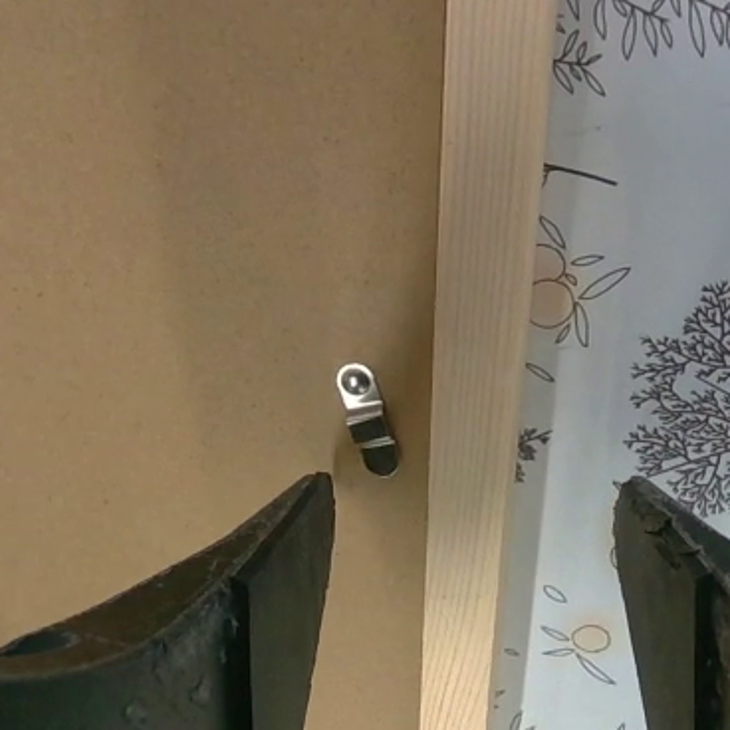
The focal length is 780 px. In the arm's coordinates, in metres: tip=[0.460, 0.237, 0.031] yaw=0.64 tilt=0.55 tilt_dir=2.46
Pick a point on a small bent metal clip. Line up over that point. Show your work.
Small bent metal clip: at (356, 381)
Spot straight below the gripper: (475, 484)
Error right in the picture ≈ -0.025 m
Error up in the picture ≈ 0.019 m
Picture right, in the arm's axes = (cos(yaw), sin(yaw)) = (cos(0.64), sin(0.64)) = (0.802, 0.597)
Picture up, in the arm's axes = (-sin(yaw), cos(yaw)) = (-0.597, 0.802)
Move = error right * picture right + error up * picture up = -0.025 * (0.802, 0.597) + 0.019 * (-0.597, 0.802) = (-0.031, 0.000) m
Target = tip + move = (0.460, 0.237) + (-0.031, 0.000) = (0.429, 0.237) m
Distance to move = sqrt((-0.031)^2 + 0.000^2) = 0.031 m
Lined up before moving (within 0.02 m)? 0.031 >= 0.02, so no
